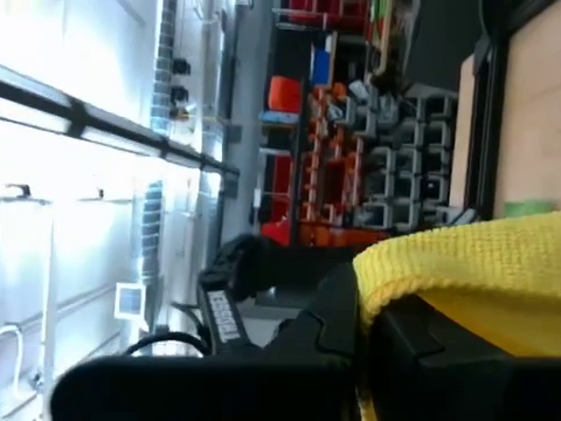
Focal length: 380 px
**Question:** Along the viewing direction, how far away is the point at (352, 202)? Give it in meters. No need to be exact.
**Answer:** 2.2 m

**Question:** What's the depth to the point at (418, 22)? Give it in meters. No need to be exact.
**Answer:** 1.7 m

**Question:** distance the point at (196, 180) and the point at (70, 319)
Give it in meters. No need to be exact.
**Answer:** 1.9 m

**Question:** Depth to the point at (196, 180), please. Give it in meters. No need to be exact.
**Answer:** 4.6 m

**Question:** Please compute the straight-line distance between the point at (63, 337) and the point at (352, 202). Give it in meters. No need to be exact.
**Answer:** 2.7 m

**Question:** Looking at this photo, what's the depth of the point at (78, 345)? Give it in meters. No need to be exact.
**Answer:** 3.5 m

